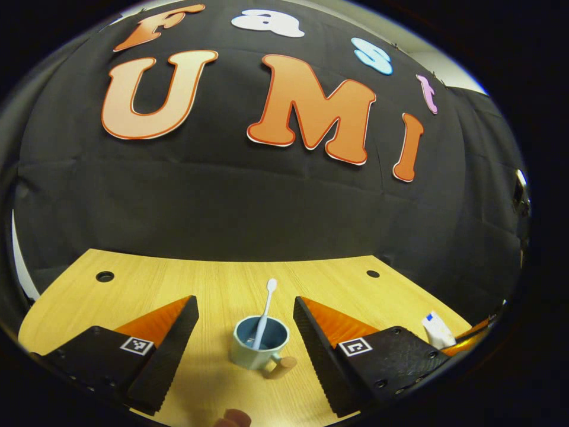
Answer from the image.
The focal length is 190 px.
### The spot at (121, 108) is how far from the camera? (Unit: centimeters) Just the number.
27.4

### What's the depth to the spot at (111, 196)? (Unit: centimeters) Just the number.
34.6

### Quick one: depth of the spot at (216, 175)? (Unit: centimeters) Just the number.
43.8

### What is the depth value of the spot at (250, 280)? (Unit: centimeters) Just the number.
48.6

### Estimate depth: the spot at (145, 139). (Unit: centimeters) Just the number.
33.8

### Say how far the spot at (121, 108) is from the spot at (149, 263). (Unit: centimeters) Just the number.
50.4

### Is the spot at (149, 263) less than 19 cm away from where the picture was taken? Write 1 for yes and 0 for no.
0

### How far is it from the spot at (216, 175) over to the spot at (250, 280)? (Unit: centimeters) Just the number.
32.9

